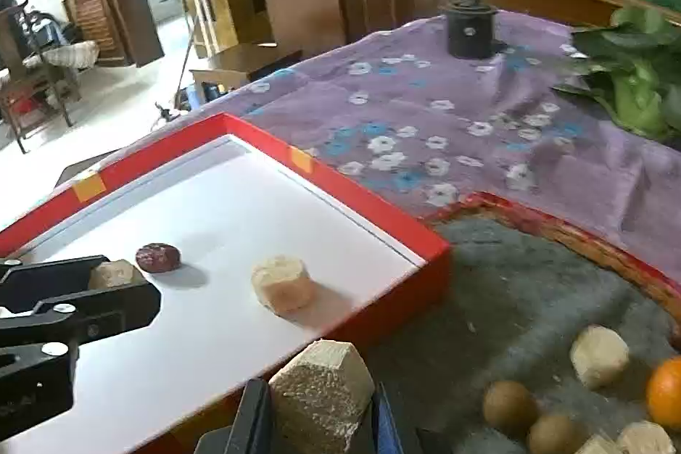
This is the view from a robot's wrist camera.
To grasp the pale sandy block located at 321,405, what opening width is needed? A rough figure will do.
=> 0.03 meters
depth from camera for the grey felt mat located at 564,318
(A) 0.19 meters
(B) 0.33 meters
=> A
